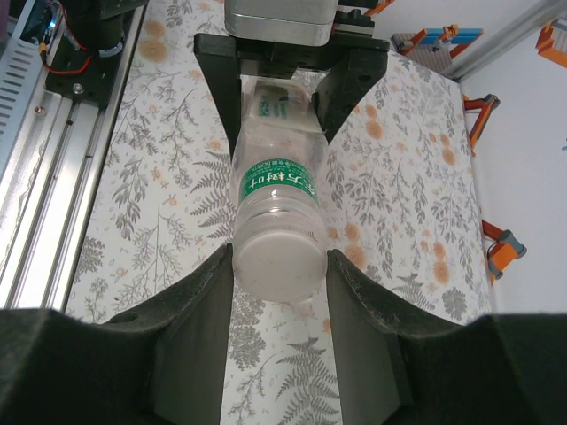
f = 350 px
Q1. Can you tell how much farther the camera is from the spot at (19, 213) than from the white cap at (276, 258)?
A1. 23.1 centimetres.

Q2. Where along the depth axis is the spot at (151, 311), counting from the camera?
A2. 8.1 centimetres.

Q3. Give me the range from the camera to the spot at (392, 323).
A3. 7.2 centimetres.

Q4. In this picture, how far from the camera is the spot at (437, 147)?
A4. 74.2 centimetres.

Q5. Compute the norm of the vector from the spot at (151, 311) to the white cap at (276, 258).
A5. 6.9 centimetres.

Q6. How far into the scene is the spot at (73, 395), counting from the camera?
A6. 4.2 centimetres.

